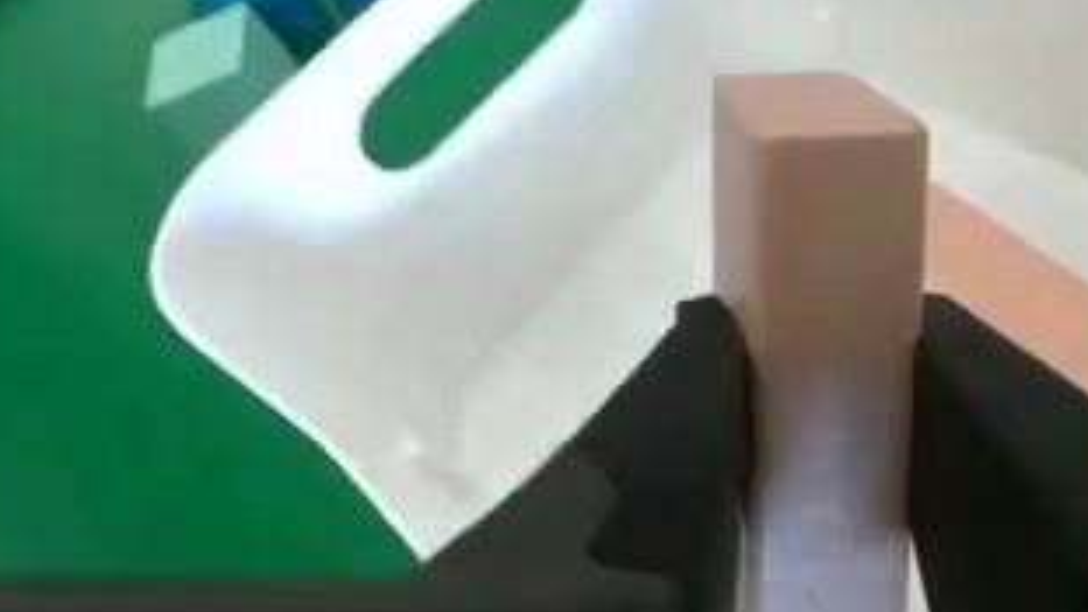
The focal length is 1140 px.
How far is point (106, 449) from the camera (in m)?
0.266
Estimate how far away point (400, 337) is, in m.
0.208
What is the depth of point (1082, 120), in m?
0.205
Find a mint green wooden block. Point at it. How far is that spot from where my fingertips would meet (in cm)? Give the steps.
Where the fingertips would meet: at (803, 346), depth: about 10.9 cm
Mint green wooden block: at (218, 71), depth: about 29.4 cm
Forward = object depth - fingertip depth = 29.4 - 10.9 = 18.5 cm
Right of the fingertips: about -13.4 cm
Down from the fingertips: about -4.0 cm
Total distance = sqrt(forward^2 + right^2 + down^2) = sqrt(18.5^2 + (-13.4)^2 + (-4.0)^2) = 23.2 cm
